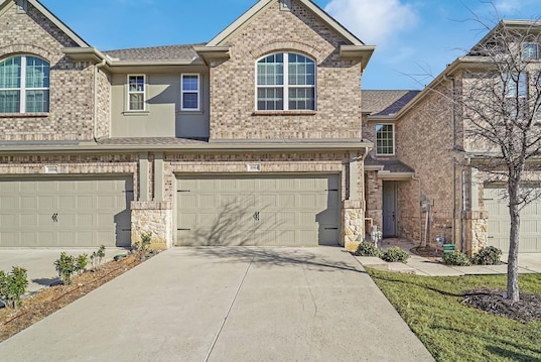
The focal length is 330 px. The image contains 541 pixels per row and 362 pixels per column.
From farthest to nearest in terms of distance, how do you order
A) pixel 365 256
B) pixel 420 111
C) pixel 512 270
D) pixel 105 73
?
1. pixel 420 111
2. pixel 105 73
3. pixel 365 256
4. pixel 512 270

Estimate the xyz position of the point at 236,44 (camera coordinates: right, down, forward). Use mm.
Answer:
(-1107, -4376, 10559)

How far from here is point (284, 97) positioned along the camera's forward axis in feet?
34.8

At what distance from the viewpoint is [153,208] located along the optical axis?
10.3m

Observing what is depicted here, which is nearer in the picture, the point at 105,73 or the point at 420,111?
the point at 105,73

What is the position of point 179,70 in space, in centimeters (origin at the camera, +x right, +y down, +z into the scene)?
(-309, -377, 1113)

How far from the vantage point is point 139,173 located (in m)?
10.5

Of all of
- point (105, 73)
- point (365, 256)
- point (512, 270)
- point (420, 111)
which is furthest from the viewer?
point (420, 111)

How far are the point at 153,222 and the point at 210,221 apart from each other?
1.73 meters

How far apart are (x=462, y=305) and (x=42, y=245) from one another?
11676 mm

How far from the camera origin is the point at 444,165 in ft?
39.3

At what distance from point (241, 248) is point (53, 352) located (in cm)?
651

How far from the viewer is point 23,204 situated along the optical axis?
1064 cm

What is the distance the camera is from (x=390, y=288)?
665 centimetres

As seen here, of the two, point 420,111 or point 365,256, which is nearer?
point 365,256

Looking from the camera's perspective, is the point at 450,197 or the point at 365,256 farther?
the point at 450,197

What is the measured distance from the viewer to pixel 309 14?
1064 centimetres

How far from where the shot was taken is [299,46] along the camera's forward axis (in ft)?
34.6

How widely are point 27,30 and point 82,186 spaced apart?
5436 mm

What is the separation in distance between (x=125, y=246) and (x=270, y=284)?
19.9ft

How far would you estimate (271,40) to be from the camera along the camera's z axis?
1059 centimetres

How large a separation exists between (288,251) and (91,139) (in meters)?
7.12

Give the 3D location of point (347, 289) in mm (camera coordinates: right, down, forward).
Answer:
(1452, 2068, 6469)
